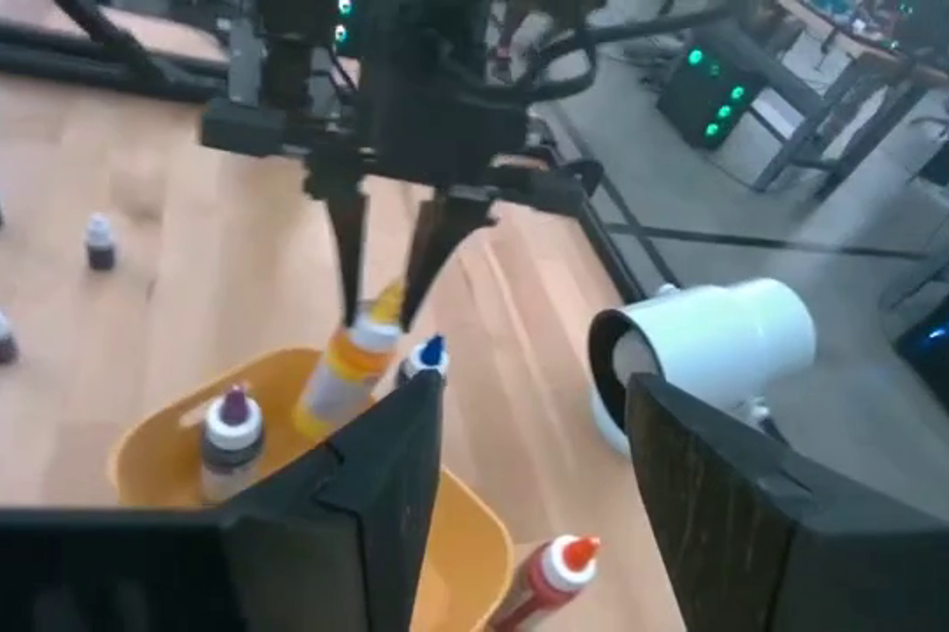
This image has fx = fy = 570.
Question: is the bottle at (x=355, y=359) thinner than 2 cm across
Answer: No

